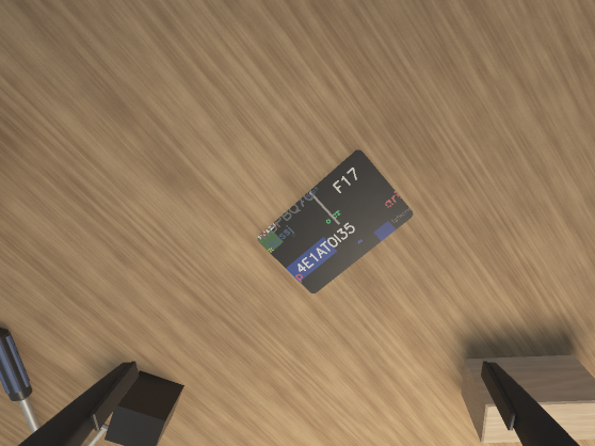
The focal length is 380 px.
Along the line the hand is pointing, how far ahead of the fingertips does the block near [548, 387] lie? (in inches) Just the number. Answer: 4.0
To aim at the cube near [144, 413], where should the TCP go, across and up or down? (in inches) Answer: 4.7 left, then 4.6 down
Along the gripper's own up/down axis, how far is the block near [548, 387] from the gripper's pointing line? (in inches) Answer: 3.8 down
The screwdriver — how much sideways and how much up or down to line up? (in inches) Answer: 8.6 left, then 4.2 down
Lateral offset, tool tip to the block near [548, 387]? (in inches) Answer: 5.7 right
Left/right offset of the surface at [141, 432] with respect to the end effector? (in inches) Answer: 4.9 left
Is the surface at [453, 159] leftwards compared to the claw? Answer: no
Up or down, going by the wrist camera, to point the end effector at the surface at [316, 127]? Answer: up
